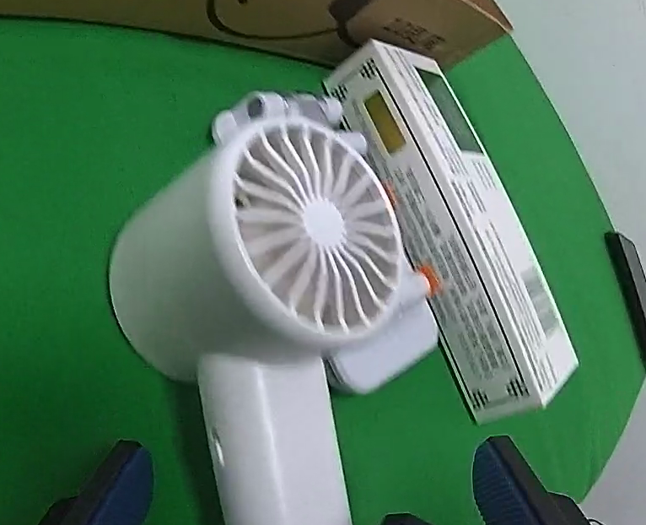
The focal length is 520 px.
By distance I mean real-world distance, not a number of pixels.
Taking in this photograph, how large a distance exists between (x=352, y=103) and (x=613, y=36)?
56.9cm

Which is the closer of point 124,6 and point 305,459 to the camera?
point 305,459

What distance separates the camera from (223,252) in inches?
3.66

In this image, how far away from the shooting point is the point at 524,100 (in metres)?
0.526

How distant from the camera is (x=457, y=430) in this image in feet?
0.683

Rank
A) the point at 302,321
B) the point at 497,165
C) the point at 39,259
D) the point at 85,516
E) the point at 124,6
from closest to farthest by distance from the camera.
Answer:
the point at 85,516, the point at 302,321, the point at 39,259, the point at 124,6, the point at 497,165

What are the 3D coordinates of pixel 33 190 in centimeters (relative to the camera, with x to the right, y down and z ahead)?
(-8.0, -2.1, 12.7)

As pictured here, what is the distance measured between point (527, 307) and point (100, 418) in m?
0.178

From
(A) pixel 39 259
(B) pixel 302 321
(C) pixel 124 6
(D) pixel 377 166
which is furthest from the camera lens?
(D) pixel 377 166

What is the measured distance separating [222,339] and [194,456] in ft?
0.140

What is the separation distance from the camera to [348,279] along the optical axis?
0.359ft

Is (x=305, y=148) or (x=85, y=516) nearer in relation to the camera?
(x=85, y=516)

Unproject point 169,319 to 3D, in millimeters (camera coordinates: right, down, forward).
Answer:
(-35, 13, 113)

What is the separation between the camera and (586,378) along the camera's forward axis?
0.338m

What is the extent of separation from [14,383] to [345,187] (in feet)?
0.298

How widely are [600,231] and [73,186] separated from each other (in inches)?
22.06

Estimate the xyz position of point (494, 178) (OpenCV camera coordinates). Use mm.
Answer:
(86, -43, 249)

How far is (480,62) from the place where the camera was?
47.0 cm

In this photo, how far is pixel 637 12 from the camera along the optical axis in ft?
1.803

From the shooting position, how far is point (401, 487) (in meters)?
0.174

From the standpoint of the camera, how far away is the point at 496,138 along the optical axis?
0.396m

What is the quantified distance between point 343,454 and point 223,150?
0.109 m
